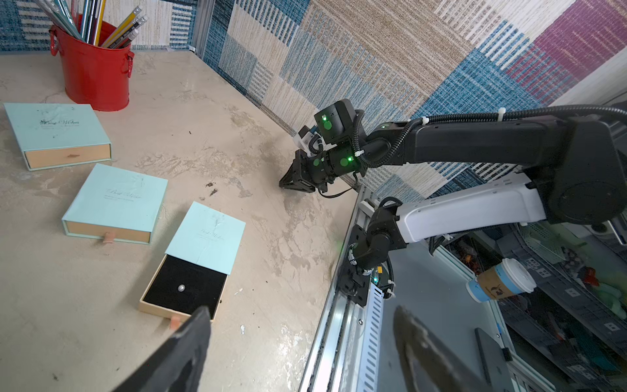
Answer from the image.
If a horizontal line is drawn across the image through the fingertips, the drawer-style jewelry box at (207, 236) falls above it.
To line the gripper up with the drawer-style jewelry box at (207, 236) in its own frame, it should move 5.7 inches left and 4.7 inches down.
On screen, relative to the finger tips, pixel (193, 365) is lower.
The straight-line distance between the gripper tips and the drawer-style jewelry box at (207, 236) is 10.8 inches.
